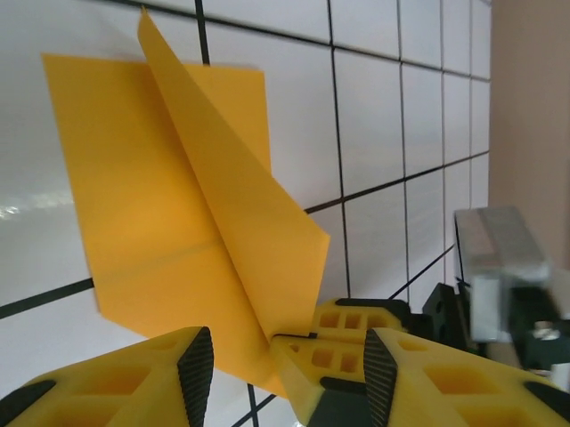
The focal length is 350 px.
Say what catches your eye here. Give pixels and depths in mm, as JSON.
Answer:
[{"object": "paper", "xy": [161, 197], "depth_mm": 146}]

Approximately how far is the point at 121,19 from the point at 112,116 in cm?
3.7

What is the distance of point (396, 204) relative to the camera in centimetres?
30.5

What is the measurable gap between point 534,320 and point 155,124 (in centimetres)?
15.2

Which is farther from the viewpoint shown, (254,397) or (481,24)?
(481,24)

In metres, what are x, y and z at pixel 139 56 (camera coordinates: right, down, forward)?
(-0.056, -0.062, 0.135)

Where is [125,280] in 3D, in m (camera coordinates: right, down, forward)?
(-0.062, 0.025, 0.137)

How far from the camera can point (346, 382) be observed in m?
0.151

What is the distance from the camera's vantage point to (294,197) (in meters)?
0.207

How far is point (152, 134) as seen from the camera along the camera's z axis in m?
0.142

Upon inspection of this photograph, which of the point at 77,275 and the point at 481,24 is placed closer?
the point at 77,275

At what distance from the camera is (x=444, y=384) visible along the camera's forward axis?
71 millimetres

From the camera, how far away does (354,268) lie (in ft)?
0.860

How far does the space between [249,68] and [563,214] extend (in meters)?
0.586

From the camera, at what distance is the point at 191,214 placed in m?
0.157

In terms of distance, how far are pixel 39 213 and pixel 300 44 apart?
0.159m

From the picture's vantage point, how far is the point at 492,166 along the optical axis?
1.905 feet

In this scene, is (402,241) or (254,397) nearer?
(254,397)
